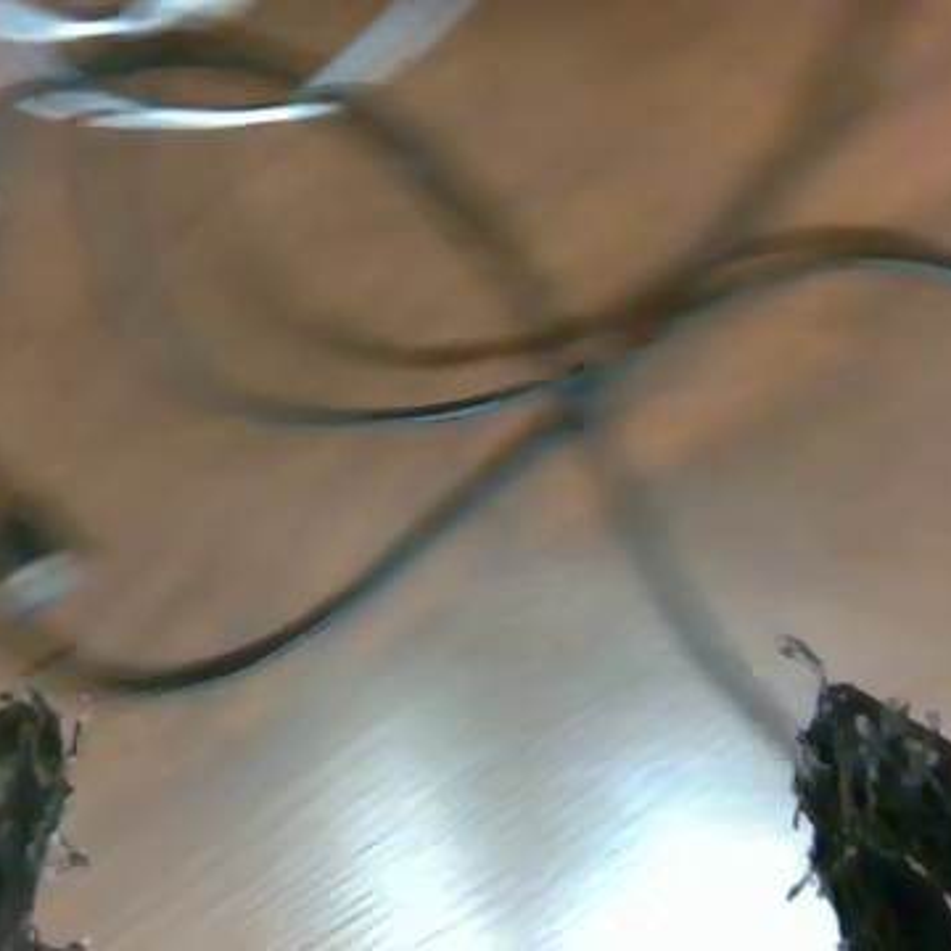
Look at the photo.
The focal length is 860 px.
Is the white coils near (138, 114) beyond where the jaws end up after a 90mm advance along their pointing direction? yes
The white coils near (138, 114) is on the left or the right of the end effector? left
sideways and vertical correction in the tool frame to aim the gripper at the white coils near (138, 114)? left by 74mm and up by 63mm
